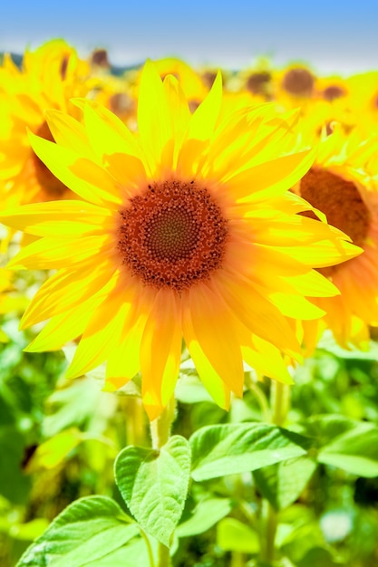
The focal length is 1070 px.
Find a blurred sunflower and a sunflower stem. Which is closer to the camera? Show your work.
Blurred sunflower: pixel (293, 85), depth ~ 250.3 cm
Sunflower stem: pixel (266, 505), depth ~ 115.0 cm
Compare the depths: 115.0 < 250.3
Answer: sunflower stem
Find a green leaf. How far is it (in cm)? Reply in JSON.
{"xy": [241, 448], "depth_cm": 93.7}
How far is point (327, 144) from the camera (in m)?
1.00
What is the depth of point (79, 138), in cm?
84.0
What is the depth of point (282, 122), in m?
0.84
